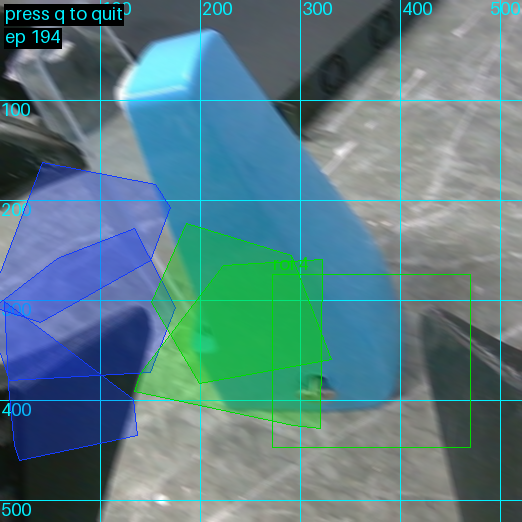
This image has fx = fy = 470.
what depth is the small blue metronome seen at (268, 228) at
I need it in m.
0.177 meters
